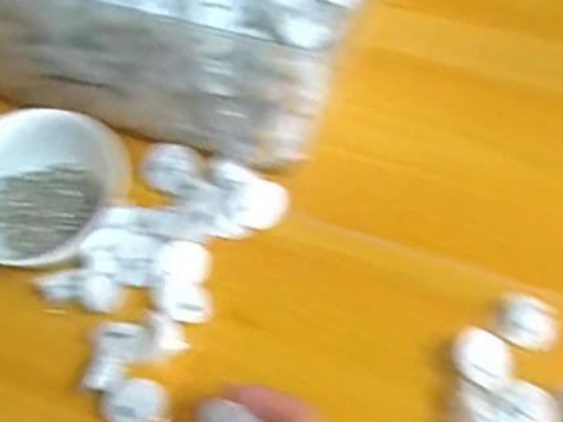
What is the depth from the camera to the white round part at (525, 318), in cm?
46.1
